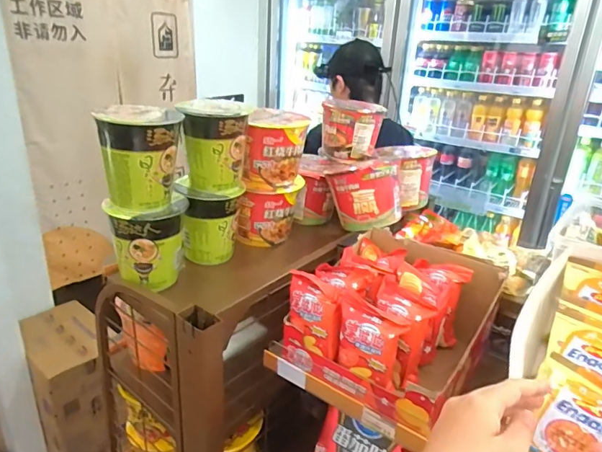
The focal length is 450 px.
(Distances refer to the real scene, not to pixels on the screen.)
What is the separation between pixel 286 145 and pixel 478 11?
1.67 m

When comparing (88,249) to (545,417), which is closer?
(545,417)

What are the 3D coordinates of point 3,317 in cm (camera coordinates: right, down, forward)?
(-96.1, 29.5, 144.3)

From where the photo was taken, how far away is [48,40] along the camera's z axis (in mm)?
1742

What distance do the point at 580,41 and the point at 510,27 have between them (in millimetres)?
371

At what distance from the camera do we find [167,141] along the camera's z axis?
581 millimetres

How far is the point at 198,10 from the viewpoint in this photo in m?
2.19

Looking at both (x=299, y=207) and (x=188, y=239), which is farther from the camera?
(x=299, y=207)

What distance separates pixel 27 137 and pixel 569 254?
5.664ft

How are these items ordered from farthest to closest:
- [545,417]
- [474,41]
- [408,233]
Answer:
[474,41], [408,233], [545,417]

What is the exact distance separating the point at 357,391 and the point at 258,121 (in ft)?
1.44

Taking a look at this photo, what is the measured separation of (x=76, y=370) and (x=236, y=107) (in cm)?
122.4

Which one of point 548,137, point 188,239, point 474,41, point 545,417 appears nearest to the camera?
point 545,417

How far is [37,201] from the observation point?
1664mm

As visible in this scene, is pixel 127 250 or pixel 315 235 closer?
pixel 127 250

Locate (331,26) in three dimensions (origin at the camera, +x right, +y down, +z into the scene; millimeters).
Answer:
(163, -1073, 2412)

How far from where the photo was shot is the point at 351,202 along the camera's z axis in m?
0.77

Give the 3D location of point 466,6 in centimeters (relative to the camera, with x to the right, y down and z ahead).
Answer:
(73.0, -96.8, 198.9)

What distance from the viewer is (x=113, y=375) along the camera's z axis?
76.1cm

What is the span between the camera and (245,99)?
8.193 feet

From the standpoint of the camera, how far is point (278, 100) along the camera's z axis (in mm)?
2553

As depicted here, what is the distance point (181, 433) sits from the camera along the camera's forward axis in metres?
0.60

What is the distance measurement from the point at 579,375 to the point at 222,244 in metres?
0.50
